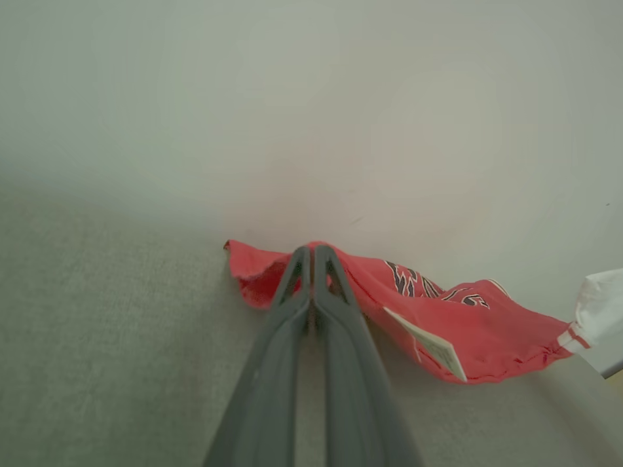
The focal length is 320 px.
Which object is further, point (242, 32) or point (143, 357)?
point (242, 32)

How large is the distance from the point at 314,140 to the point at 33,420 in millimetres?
329

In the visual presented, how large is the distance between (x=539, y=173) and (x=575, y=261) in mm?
238

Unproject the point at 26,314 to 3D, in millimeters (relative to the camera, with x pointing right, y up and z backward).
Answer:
(-116, -33, -123)

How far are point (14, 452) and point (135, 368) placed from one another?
1.82 inches

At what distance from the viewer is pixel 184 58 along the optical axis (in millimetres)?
299

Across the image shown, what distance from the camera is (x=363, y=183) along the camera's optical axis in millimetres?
406

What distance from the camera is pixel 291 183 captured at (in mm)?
390

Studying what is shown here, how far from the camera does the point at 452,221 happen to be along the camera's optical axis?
46.5cm

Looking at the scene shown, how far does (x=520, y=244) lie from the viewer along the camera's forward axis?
0.51m

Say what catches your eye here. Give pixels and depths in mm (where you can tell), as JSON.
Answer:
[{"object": "pale wall", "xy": [308, 97], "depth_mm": 337}, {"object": "garment", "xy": [477, 326]}]

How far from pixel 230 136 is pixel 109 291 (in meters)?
0.23

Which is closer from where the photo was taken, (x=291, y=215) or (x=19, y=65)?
(x=19, y=65)

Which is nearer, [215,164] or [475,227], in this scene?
[215,164]

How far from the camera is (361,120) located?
360mm

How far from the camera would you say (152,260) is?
0.622 feet

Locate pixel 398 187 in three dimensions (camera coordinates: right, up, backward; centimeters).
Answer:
(11.4, 5.9, -41.8)

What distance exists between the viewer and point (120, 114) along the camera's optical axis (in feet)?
1.04
